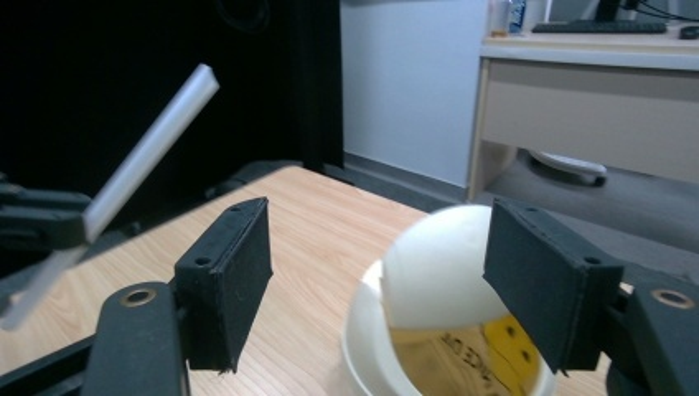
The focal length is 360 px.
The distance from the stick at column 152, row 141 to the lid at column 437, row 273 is 17 cm.
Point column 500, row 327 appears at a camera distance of 27 cm.
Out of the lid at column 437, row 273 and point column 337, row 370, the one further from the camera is point column 337, row 370.
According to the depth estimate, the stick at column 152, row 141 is 20 cm from the camera.
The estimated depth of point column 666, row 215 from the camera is 149 cm.
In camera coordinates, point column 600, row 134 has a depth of 123 cm.
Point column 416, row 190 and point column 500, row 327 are 159 cm apart.
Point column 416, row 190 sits 184 cm from the camera.
